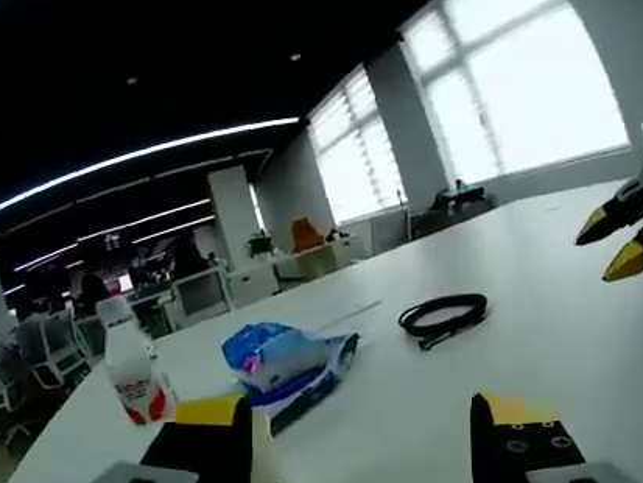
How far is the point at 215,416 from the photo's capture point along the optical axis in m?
0.093

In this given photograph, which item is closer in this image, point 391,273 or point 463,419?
point 463,419

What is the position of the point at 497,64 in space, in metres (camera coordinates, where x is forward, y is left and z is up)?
(2.133, -1.386, 1.475)

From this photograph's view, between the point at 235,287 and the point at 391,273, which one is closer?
the point at 391,273

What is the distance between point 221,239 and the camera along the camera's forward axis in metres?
5.783

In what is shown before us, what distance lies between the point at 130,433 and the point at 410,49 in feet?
12.065

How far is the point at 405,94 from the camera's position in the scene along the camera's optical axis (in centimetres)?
320.3

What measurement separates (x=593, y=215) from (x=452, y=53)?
2.961 m

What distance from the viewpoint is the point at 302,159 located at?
5.778m

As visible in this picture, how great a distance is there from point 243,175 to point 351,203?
238.8 cm

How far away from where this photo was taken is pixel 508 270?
56.5 cm

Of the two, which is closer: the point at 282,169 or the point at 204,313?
the point at 204,313

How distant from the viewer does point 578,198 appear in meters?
1.093

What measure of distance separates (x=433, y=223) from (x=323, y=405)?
105.64 inches

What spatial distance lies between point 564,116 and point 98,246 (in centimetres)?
460.2

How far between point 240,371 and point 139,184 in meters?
5.870

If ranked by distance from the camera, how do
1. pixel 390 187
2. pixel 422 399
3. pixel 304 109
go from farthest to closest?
pixel 304 109 > pixel 390 187 > pixel 422 399

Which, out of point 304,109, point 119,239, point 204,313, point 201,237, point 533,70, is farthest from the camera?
point 201,237

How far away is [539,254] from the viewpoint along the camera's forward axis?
575mm

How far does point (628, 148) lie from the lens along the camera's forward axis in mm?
1353

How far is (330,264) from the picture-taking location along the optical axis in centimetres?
379.5

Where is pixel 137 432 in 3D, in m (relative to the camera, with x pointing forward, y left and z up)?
(0.354, 0.270, -0.261)

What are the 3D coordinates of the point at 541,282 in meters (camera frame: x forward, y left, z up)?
(0.435, -0.344, -0.066)
